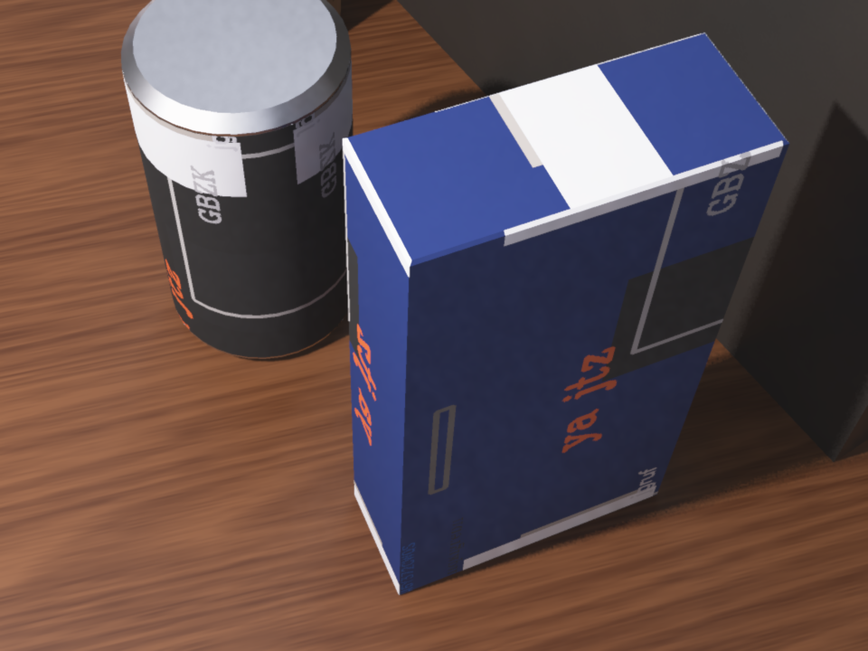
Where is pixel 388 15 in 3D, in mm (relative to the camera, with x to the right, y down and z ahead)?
(-19, -132, 563)

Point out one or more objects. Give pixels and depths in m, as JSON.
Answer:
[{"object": "box", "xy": [542, 297], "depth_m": 0.305}]

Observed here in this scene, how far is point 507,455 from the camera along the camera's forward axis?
366 mm

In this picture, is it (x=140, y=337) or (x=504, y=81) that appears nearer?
(x=140, y=337)

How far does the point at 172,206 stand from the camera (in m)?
0.402

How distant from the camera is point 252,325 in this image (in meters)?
0.441

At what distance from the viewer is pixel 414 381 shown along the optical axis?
0.312 meters

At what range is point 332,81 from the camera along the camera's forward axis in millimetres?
375

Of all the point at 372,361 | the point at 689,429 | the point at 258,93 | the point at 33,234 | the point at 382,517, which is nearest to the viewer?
the point at 372,361

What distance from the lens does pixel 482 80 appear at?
1.756ft

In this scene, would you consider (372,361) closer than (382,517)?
Yes

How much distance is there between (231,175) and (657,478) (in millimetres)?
167

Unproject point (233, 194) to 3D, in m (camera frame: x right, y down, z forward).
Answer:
(-0.058, -0.038, 0.386)

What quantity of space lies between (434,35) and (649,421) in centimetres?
23.2

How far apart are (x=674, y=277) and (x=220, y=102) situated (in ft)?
0.442

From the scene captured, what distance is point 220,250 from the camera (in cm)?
40.9

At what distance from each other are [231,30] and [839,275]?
0.638ft

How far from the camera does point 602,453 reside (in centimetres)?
39.2
